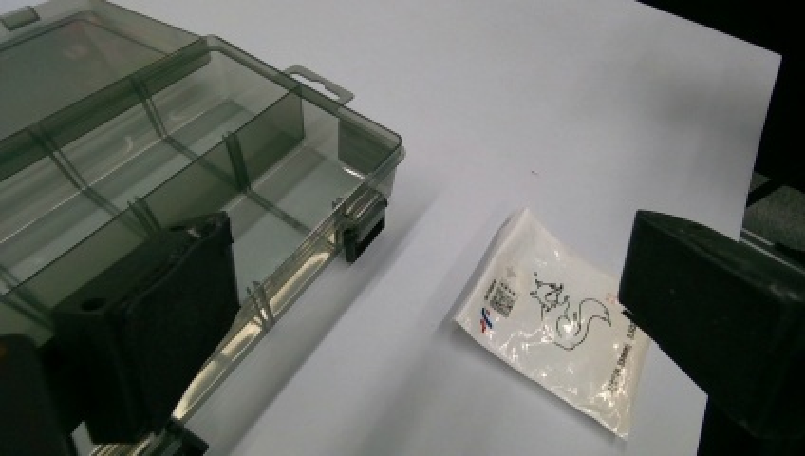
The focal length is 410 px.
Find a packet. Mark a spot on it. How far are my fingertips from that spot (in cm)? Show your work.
Where the fingertips would meet: at (439, 235), depth ≈ 11.2 cm
Packet: at (540, 312), depth ≈ 20.0 cm
Ahead = object depth − fingertip depth = 20.0 − 11.2 = 8.8 cm
Right of the fingertips ≈ 5.7 cm
Down from the fingertips ≈ 3.9 cm
Total distance = √(ahead² + right² + down²) = √(8.8² + 5.7² + 3.9²) = 11.2 cm
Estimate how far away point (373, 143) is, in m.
0.21
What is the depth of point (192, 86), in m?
0.23
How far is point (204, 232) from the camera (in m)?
0.08
